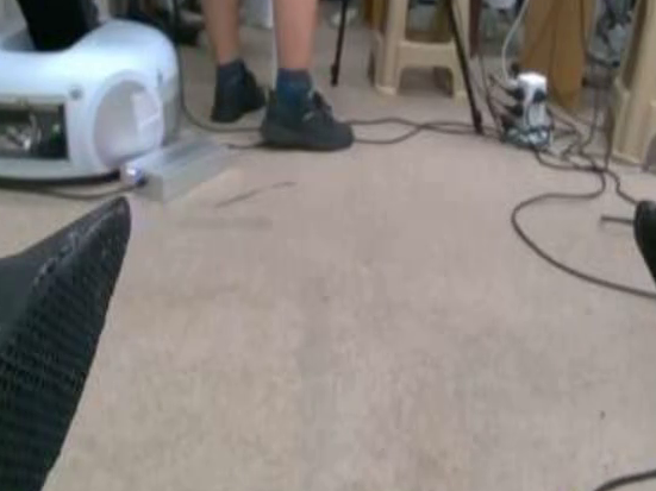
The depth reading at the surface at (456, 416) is 70 cm.
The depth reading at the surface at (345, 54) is 200 cm.
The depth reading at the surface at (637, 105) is 143 cm.
